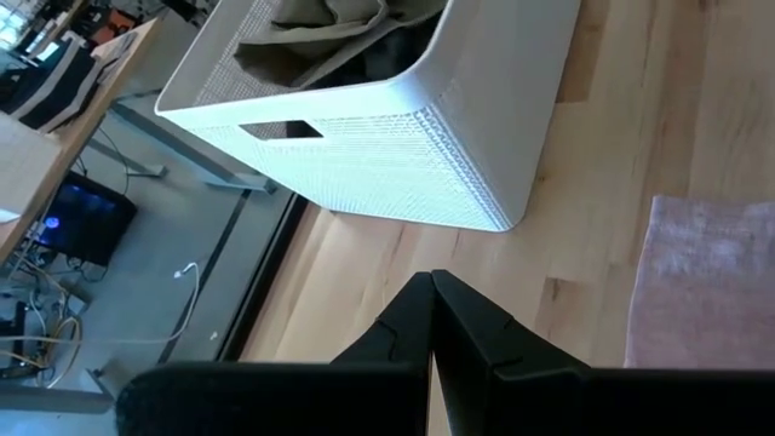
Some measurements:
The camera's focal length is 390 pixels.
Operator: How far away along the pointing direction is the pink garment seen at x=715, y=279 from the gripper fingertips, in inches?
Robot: About 5.5 inches, forward only.
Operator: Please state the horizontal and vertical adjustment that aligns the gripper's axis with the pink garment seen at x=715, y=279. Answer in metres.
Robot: The gripper should go 0.211 metres right and 0.072 metres down.
